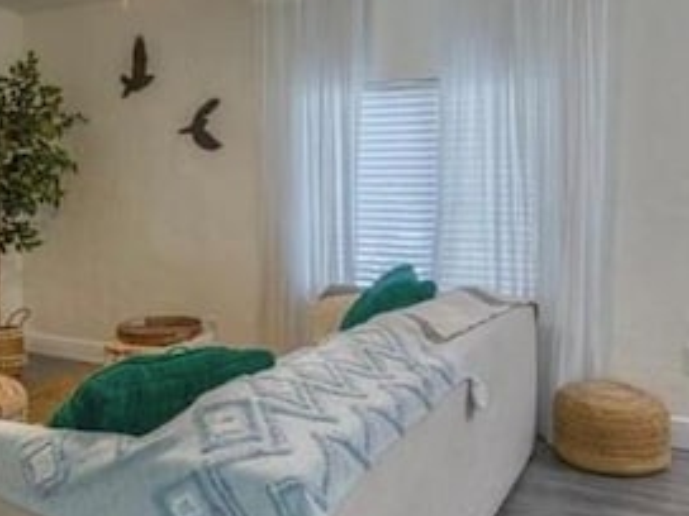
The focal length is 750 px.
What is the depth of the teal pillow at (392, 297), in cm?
280.2
